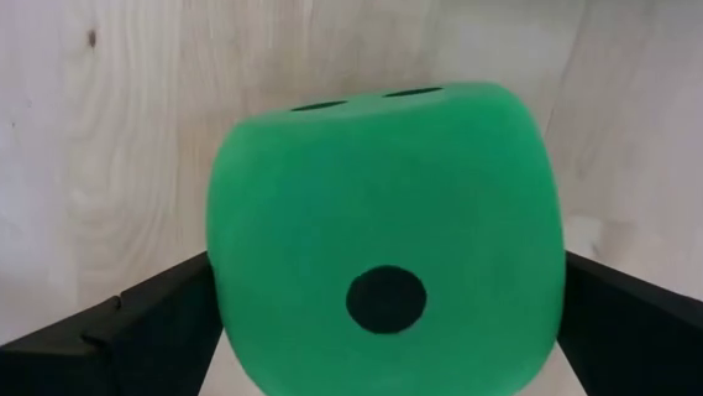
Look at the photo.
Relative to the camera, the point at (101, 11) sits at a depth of 6 in.
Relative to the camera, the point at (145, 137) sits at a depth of 6 in.
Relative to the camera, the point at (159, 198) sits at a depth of 6 in.
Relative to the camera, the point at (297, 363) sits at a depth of 3 in.
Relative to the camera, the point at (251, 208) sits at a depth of 3 in.
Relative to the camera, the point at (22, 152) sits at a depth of 6 in.
